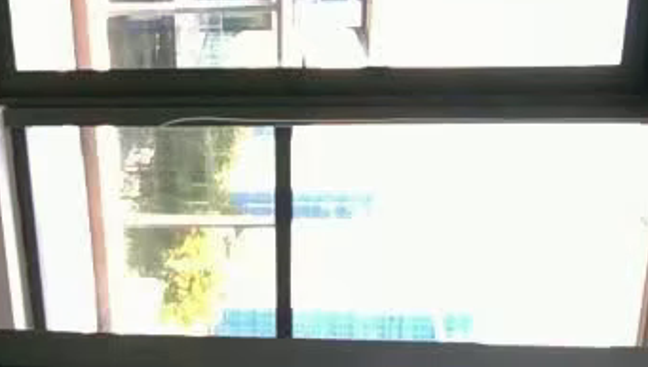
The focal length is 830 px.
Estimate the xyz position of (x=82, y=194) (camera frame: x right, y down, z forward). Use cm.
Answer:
(-92.7, 4.9, 307.6)

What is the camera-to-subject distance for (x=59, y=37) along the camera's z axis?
2767 mm

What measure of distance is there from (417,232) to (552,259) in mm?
477

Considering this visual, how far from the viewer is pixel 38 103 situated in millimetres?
2803

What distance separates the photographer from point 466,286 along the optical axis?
321.5 centimetres

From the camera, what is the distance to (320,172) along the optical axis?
3.035 metres

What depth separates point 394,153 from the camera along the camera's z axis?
301.1 centimetres

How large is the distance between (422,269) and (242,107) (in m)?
0.918

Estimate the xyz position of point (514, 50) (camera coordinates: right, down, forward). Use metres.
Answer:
(0.604, -0.441, 2.827)

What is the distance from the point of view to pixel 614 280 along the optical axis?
10.535 feet

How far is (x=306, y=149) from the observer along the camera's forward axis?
300.2 centimetres

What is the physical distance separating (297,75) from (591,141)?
1.021m

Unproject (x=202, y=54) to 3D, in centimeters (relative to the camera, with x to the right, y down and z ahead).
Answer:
(-42.2, -44.8, 281.0)

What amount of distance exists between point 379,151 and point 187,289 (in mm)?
929

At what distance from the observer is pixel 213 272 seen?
3.203m

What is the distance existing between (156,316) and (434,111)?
1362 mm

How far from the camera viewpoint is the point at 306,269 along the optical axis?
318.4 cm

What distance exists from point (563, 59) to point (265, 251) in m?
1.239
